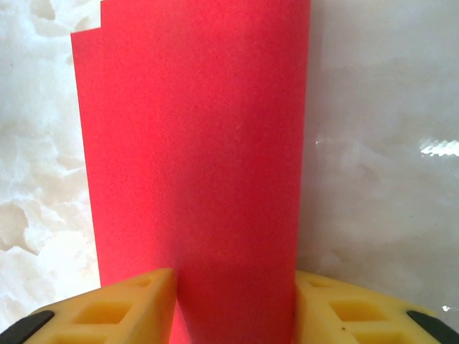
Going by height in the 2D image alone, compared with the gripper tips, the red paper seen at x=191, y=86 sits higher.
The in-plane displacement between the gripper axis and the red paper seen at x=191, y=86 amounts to 12 mm to the left and 59 mm up.
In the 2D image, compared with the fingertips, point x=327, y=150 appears higher.
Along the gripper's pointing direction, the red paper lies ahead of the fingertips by 21 mm.
